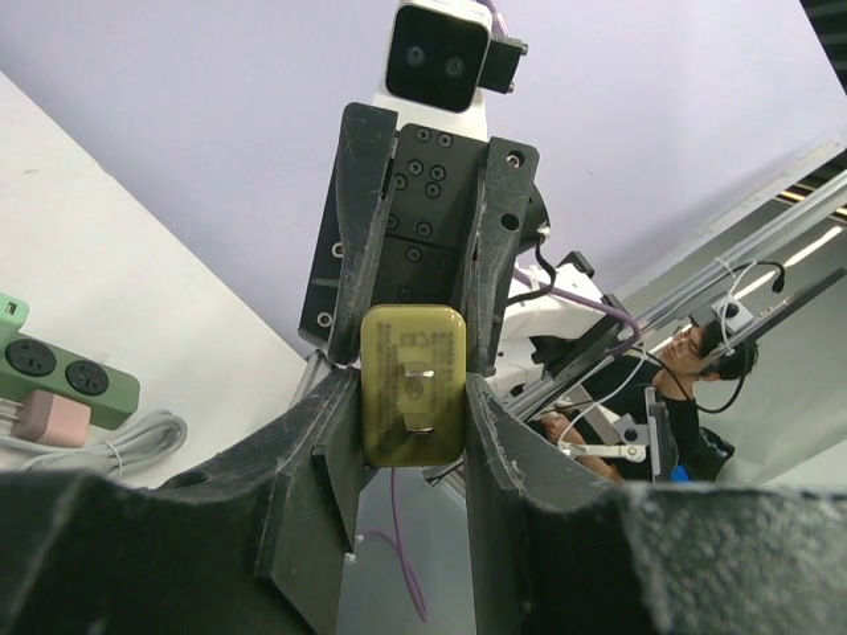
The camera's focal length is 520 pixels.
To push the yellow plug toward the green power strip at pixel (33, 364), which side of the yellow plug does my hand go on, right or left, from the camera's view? right
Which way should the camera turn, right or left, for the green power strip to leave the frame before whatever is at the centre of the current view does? right
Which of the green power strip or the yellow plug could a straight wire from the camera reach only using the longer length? the green power strip
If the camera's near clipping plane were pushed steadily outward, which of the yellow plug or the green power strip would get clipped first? the yellow plug
